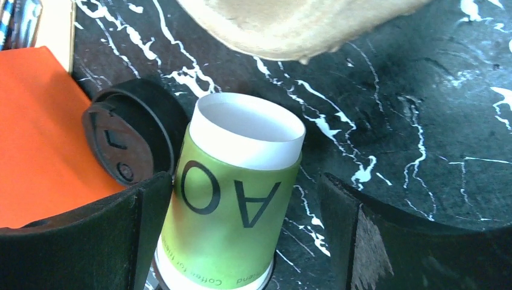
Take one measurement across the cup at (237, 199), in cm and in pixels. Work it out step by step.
Real span ≈ 6.2 cm
Opposite edges: (174, 183), (285, 211)
Span in the image = √((285 − 174)² + (211 − 183)²) = 114 px
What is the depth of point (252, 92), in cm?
17.1
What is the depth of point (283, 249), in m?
0.231
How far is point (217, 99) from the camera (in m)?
0.142
